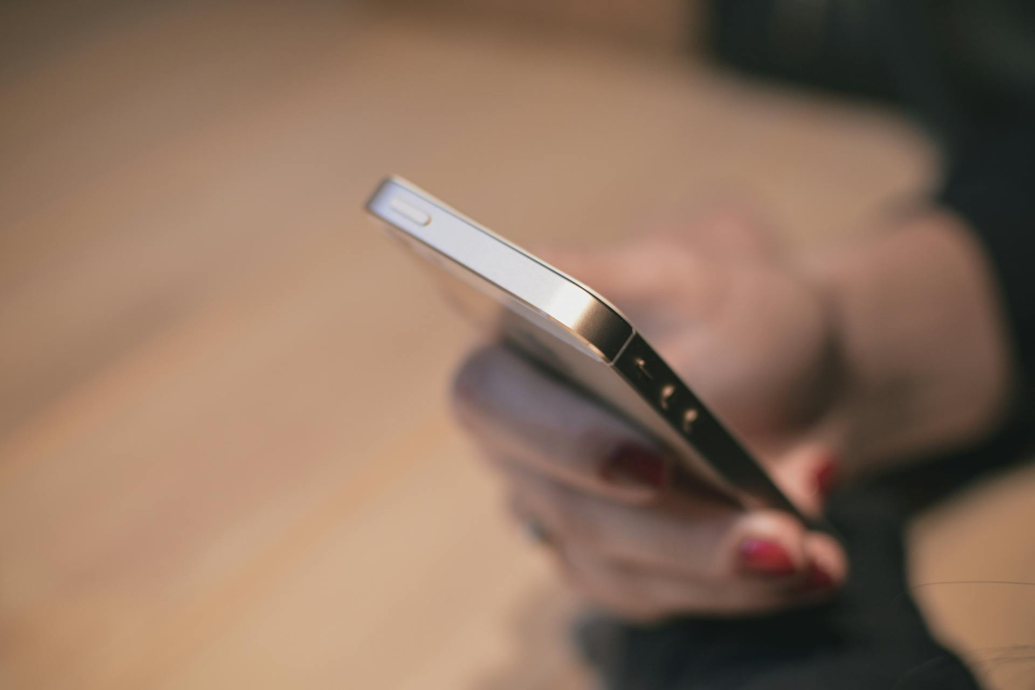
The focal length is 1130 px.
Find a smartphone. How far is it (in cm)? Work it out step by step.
Location: (574, 338)
Opposite edges: (379, 186), (823, 528)
Apparent span = √((823 − 379)² + (528 − 186)²) = 560 px
Physical span ≈ 9.3 cm
Depth = focal length × physical span / apparent span = 1130 × 9.3 / 560 = 18.8 cm
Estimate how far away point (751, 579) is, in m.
0.244
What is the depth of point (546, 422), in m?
0.242
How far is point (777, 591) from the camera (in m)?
0.247
